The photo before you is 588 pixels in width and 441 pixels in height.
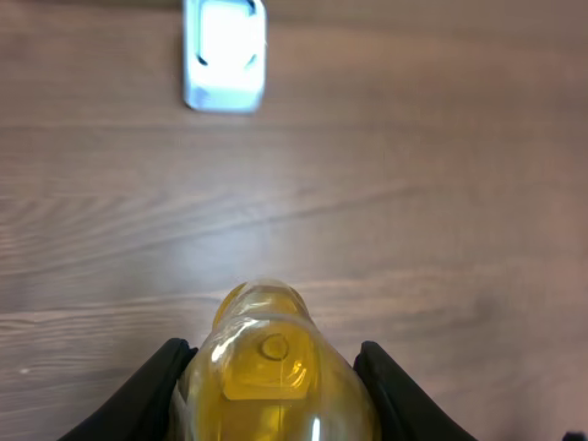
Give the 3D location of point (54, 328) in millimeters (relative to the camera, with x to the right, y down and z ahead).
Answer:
(-258, 117, 410)

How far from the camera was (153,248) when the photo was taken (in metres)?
0.46

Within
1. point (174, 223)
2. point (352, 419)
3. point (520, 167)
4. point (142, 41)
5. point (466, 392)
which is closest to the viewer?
point (352, 419)

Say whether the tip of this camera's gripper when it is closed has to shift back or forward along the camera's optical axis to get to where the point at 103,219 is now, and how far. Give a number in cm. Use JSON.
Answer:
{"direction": "forward", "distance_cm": 35.3}

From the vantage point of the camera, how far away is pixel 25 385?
1.286 feet

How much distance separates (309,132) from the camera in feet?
1.82

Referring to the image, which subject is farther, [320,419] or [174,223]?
[174,223]

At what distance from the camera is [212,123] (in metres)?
0.51

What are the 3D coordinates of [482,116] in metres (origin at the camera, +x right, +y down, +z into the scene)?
(0.303, -0.167, 0.659)

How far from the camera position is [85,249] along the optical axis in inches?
17.15

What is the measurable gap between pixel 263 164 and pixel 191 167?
0.09 meters

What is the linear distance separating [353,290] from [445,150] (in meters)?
0.27

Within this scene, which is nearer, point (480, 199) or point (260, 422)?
point (260, 422)

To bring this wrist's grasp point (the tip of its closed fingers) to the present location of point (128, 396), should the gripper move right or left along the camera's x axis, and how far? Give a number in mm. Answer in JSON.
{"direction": "left", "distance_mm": 21}

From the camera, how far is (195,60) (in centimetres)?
45.0

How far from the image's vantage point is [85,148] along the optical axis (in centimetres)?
45.7

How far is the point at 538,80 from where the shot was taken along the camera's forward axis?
71.7cm

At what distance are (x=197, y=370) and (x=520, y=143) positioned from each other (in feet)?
2.35

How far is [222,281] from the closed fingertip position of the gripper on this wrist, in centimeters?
39.3

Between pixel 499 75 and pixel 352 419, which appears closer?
pixel 352 419

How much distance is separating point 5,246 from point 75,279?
0.08 m

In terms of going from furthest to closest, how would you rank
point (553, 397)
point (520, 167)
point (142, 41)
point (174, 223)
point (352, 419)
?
point (520, 167), point (553, 397), point (142, 41), point (174, 223), point (352, 419)

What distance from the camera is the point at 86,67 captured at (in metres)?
0.48

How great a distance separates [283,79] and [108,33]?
236 millimetres

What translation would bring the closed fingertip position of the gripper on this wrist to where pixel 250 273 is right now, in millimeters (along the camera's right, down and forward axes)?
(-48, 32, 395)

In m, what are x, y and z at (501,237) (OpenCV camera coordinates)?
(0.315, 0.025, 0.622)

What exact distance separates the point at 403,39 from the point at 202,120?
1.171 ft
